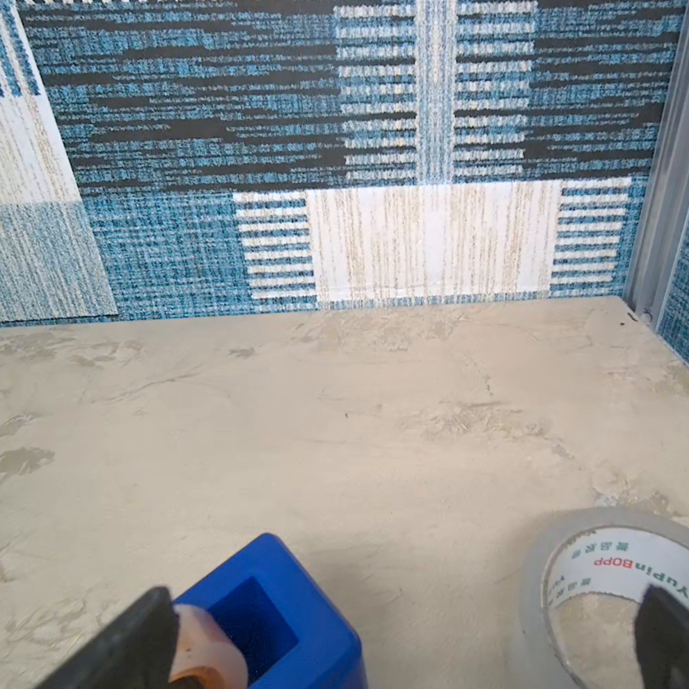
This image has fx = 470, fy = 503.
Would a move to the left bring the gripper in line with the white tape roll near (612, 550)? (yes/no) No
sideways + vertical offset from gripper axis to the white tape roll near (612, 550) Right: 0.092m and down: 0.081m
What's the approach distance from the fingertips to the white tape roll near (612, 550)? 0.091m
